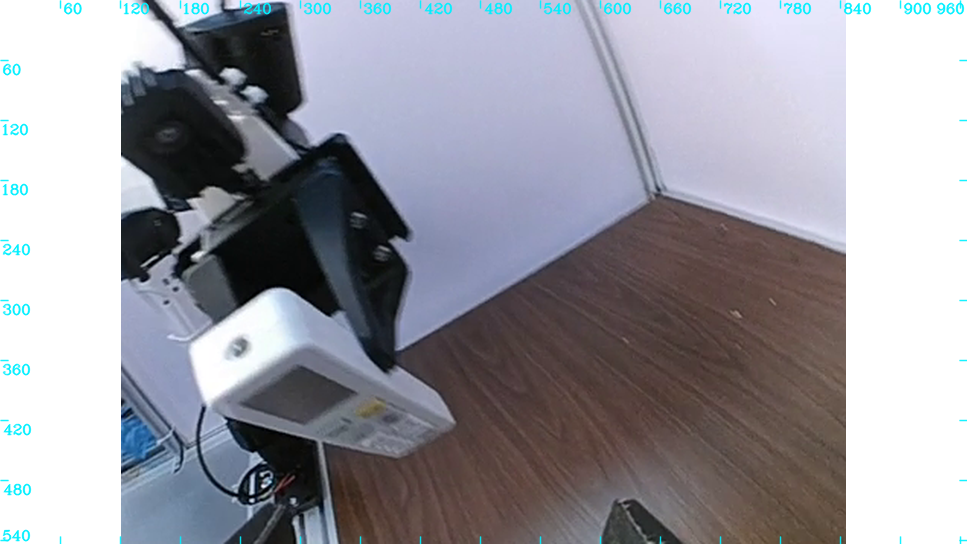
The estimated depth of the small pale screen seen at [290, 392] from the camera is 0.15 meters.
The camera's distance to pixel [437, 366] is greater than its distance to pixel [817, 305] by 0.23 meters.
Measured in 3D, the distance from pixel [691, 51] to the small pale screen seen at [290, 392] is 0.75 meters.
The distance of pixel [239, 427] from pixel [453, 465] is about 0.26 meters.
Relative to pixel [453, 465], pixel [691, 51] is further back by 0.13 meters.
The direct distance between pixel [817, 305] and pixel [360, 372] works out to 0.55 meters.
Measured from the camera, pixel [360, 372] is 0.16 meters away.
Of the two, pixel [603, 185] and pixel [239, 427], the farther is pixel [603, 185].
